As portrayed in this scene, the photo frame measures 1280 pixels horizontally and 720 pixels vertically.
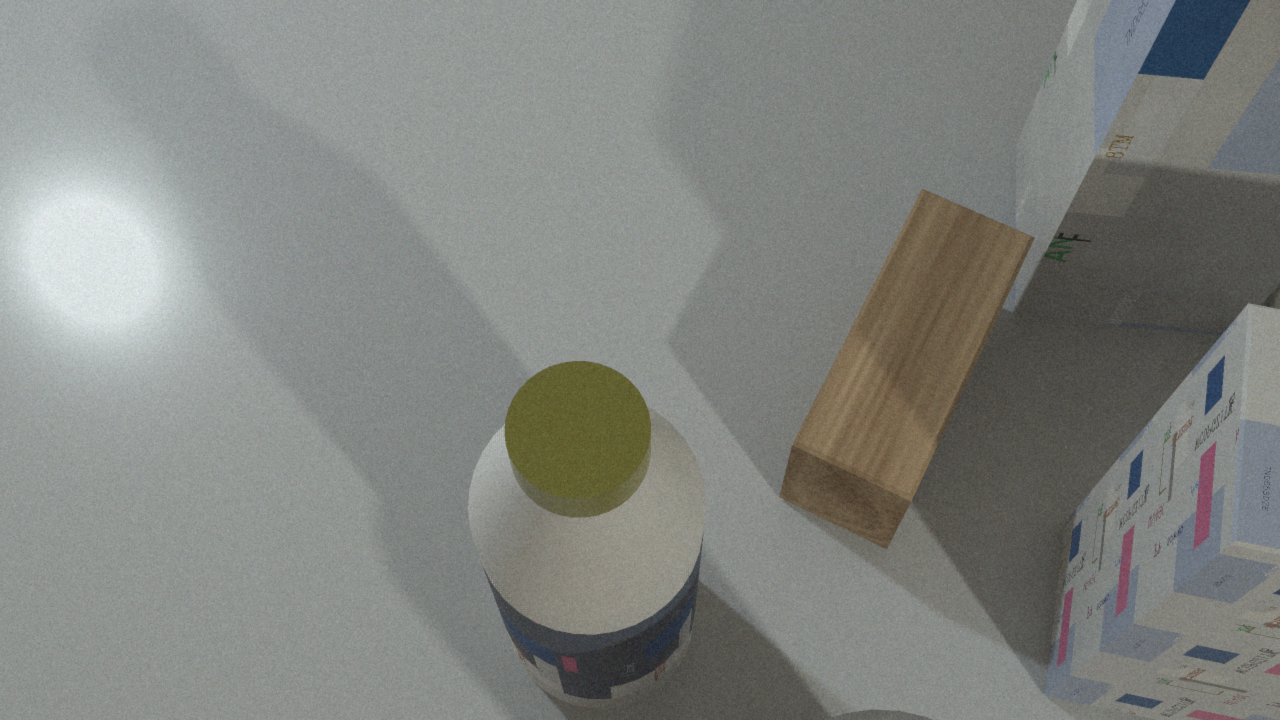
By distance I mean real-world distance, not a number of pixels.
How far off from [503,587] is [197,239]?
21.8cm

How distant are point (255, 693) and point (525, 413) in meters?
0.19

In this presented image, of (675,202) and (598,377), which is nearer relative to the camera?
(598,377)

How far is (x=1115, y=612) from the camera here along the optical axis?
1.284 feet

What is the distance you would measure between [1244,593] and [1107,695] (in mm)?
114

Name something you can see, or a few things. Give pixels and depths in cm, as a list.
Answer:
- bottle [590,535]: 33.3 cm

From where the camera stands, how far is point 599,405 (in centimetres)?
32.0

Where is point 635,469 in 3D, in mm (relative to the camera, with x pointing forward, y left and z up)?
(315, 1, -22)

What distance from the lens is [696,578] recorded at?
1.294ft

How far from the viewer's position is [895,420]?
436 millimetres

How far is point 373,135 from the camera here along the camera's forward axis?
53.1 cm

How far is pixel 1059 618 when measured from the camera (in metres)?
0.46

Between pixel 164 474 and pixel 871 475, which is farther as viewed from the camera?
pixel 164 474

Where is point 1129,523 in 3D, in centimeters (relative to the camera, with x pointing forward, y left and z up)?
(39.5, -12.4, -4.1)

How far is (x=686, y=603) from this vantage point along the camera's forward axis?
15.57 inches

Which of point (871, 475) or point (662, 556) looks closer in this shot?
point (662, 556)

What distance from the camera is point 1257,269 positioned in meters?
0.46

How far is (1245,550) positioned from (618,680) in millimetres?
174
